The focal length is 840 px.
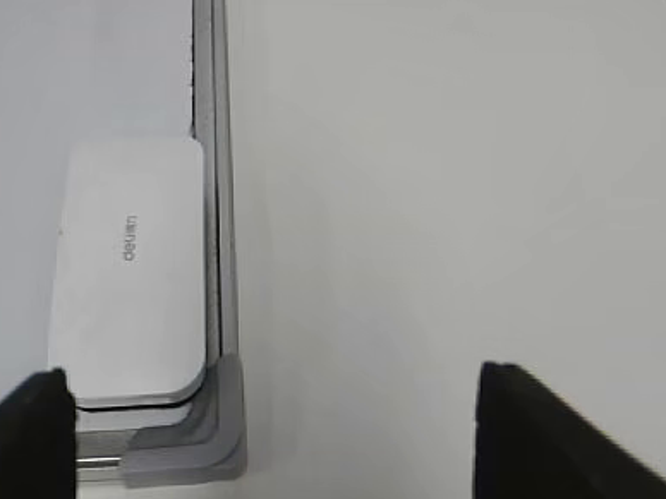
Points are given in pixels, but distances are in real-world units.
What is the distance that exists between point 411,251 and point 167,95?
0.152 meters

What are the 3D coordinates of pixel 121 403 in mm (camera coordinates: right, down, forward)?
(-80, 58, 313)

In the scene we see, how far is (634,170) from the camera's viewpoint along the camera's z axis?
0.436 metres

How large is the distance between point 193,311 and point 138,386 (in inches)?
1.44

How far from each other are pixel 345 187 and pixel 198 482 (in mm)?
163

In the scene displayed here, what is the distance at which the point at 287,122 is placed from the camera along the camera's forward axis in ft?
1.448

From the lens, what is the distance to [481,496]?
0.116m

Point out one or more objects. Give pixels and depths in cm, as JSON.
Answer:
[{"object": "white table", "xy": [448, 177], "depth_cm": 42.7}]

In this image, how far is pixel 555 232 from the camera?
1.350 feet

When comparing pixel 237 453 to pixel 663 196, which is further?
pixel 663 196

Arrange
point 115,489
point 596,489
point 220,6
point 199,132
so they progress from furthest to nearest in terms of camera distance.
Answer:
1. point 220,6
2. point 199,132
3. point 115,489
4. point 596,489

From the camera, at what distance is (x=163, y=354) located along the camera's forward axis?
31.9 cm

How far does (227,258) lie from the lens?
0.380m

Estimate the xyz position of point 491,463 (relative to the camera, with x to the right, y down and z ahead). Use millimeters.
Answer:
(20, 28, 111)

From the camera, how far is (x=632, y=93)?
0.467 m

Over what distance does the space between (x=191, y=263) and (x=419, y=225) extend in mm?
121

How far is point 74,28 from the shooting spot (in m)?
0.462

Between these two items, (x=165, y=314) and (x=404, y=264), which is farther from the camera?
(x=404, y=264)
